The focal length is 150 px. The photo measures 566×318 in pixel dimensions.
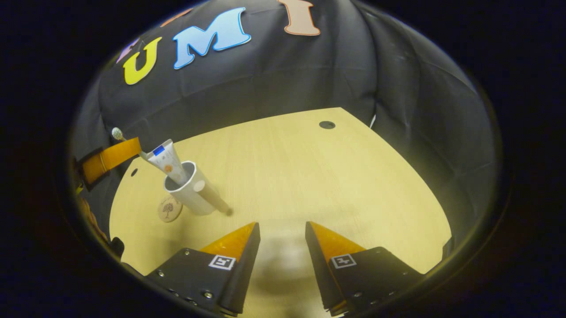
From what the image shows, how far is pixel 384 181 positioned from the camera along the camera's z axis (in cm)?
27.0

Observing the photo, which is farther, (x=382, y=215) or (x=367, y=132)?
(x=367, y=132)

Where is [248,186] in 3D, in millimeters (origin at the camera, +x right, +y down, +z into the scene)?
(-79, 60, 313)

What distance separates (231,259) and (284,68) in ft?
2.081

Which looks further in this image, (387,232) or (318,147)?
(318,147)

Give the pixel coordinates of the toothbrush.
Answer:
(117,133)

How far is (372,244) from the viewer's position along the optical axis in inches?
6.90

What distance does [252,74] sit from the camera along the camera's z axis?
451 millimetres

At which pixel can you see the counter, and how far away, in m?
(309, 176), 0.316 m

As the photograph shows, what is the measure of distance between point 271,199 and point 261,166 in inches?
4.37

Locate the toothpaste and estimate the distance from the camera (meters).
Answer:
(167,162), 0.171 meters

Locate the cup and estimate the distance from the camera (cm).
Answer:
[189, 189], 20.4 cm

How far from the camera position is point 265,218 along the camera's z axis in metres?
0.251

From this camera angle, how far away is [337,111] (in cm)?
56.0

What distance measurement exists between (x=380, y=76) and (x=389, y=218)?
66.0 centimetres

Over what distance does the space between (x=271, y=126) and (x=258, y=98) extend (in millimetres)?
162

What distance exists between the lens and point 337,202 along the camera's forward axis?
0.256 m

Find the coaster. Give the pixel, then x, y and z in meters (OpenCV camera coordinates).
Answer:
[169,209], at (-0.296, 0.136, 0.263)

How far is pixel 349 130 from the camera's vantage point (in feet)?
1.442

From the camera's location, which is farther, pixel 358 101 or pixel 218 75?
pixel 358 101

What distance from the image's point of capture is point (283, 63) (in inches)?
17.15

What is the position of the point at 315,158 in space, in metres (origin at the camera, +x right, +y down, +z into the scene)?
(0.081, -0.014, 0.358)
